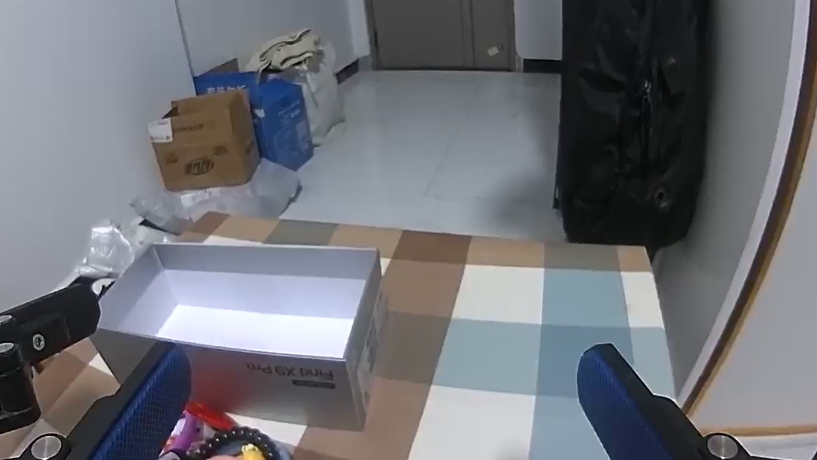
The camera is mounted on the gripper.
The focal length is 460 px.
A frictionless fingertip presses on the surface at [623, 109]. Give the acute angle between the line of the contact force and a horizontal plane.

3°.

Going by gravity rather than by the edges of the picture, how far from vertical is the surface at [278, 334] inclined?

87°.

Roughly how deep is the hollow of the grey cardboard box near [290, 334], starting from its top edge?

60 millimeters.

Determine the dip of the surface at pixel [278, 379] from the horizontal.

90°.

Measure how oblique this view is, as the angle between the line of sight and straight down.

58°.

